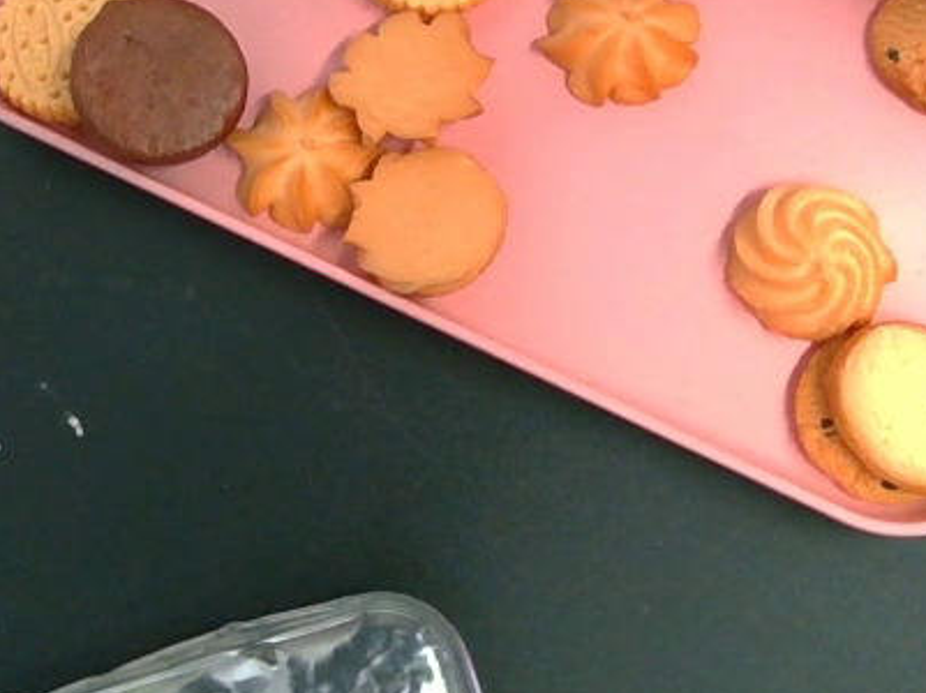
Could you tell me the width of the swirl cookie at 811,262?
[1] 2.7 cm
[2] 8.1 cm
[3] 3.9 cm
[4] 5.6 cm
[3] 3.9 cm
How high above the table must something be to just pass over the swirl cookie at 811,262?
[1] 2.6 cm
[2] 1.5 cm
[2] 1.5 cm
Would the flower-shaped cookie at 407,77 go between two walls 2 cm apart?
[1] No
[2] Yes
[1] No
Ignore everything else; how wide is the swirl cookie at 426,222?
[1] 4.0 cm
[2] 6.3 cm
[1] 4.0 cm
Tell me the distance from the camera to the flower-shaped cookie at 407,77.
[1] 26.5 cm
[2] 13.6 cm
[1] 26.5 cm
